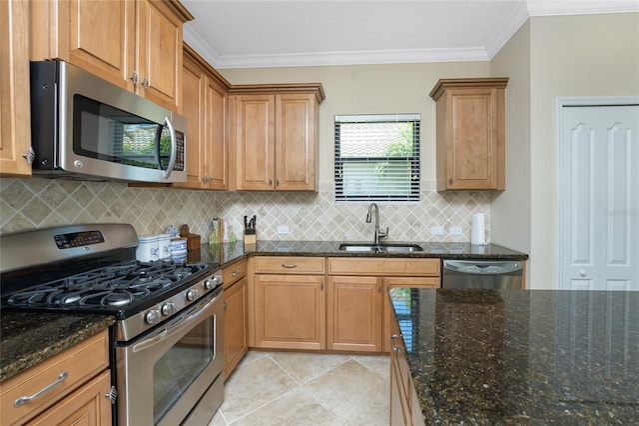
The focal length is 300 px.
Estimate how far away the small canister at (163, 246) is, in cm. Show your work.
Edge pixels: (164, 234), (164, 259)
Real span ≈ 18.1 cm
Span in pixels = 259 - 234 = 25 px
Distance from the camera = focal length · real span / span in pixels = 300 · 18.1 / 25 = 217.2 cm
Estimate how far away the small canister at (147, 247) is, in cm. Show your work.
Edge pixels: (147, 235), (147, 262)
Real span ≈ 17.6 cm
Span in pixels = 262 - 235 = 27 px
Distance from the camera = focal length · real span / span in pixels = 300 · 17.6 / 27 = 195.6 cm
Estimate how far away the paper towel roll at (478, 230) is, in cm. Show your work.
Edge pixels: (479, 212), (479, 245)
Real span ≈ 31.5 cm
Span in pixels = 245 - 212 = 33 px
Distance from the camera = focal length · real span / span in pixels = 300 · 31.5 / 33 = 286.4 cm
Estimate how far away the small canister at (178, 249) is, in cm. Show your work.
Edge pixels: (178, 236), (178, 262)
Real span ≈ 18.6 cm
Span in pixels = 262 - 236 = 26 px
Distance from the camera = focal length · real span / span in pixels = 300 · 18.6 / 26 = 214.6 cm
